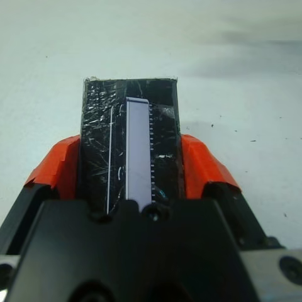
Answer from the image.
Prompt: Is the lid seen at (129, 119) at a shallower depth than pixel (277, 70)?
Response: Yep

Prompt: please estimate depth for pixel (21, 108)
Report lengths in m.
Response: 0.169 m

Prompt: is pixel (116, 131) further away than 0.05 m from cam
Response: Yep

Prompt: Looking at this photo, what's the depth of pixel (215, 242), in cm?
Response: 5.1 cm

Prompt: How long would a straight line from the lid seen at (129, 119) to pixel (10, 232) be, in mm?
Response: 81 mm

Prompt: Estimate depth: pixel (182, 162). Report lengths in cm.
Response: 10.8 cm

